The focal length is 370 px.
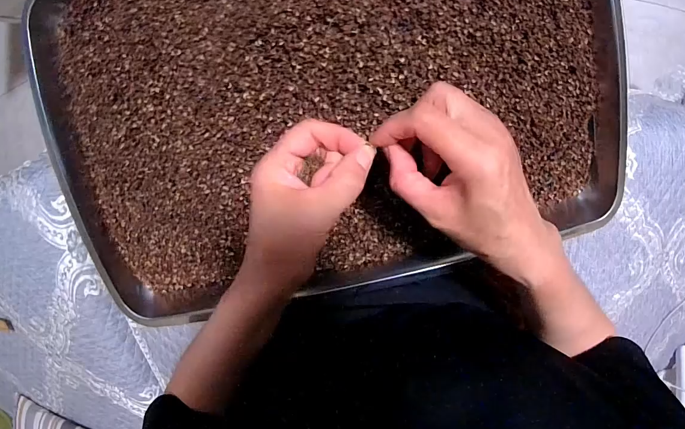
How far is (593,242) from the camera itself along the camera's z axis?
18.38 inches

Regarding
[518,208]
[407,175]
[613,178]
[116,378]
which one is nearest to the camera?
[518,208]

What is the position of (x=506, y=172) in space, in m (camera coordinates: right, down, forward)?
(0.098, -0.025, 0.206)

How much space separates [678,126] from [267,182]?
636mm

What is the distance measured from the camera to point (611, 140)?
0.314 meters

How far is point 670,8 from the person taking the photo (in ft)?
2.148

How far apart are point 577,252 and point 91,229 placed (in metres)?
0.658

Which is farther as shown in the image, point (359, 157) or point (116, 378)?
point (116, 378)

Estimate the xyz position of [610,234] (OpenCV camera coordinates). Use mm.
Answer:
(406, 36, 458)

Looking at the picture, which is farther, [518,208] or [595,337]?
[595,337]

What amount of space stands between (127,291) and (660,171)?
2.491 ft

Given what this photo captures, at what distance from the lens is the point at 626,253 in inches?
18.33

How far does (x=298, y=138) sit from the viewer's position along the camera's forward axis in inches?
9.94

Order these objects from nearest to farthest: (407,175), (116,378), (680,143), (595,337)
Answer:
1. (407,175)
2. (595,337)
3. (680,143)
4. (116,378)

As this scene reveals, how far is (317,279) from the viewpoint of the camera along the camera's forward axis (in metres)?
0.374

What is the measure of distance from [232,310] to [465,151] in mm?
198

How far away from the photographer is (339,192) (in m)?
0.232

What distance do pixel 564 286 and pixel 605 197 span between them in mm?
173

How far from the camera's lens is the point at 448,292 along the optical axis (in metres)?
0.344

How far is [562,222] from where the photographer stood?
1.246ft

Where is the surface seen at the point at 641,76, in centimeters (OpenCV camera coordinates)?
(82.6, -37.6, 72.3)

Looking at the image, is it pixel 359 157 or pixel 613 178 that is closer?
pixel 359 157

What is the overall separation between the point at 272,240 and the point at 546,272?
0.630 ft
